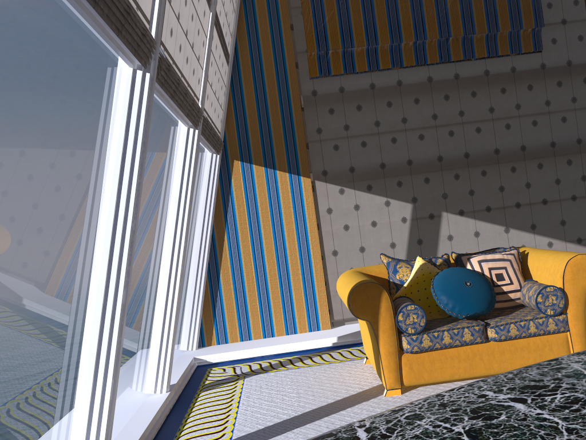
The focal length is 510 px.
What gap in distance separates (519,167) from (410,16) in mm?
2086

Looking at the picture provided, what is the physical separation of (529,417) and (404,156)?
5376 mm

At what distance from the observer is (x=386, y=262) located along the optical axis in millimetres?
4180

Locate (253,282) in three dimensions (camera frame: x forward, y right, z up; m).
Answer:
(5.61, -0.55, -0.63)

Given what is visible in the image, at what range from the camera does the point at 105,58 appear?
23.8m

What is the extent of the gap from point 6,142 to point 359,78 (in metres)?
20.7

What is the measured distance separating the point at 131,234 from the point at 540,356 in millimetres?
2876

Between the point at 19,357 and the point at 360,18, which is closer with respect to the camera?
the point at 360,18

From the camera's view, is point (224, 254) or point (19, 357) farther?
point (19, 357)

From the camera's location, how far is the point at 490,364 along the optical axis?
3.58 meters

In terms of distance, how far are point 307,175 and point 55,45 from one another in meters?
22.2

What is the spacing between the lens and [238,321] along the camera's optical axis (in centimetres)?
559

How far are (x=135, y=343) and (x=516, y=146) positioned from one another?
68.6 feet

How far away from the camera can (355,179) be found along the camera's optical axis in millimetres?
5693

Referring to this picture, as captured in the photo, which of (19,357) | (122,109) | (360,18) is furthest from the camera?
(19,357)

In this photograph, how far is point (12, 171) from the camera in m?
21.5

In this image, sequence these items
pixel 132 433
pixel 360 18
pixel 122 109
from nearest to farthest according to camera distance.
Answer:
1. pixel 122 109
2. pixel 132 433
3. pixel 360 18

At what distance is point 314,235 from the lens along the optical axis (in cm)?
564

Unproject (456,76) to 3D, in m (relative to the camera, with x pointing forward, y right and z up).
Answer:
(5.75, 1.73, 1.69)

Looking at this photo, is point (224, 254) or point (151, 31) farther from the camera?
point (224, 254)

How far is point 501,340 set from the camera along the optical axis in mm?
3572

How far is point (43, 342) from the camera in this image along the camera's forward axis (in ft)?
70.4

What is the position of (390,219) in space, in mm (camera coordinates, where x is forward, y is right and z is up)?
(5710, 975, 64)
